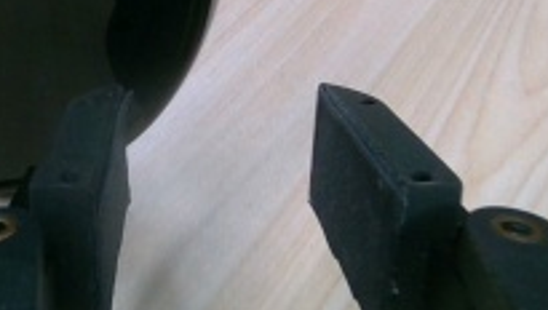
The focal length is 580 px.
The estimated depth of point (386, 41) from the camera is 18.9 cm.
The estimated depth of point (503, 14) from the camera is 20.5 cm.
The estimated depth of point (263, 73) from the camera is 17.4 cm.
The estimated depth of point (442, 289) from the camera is 8.0 cm.
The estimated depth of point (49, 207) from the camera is 6.9 cm.
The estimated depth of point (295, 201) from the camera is 15.8 cm.
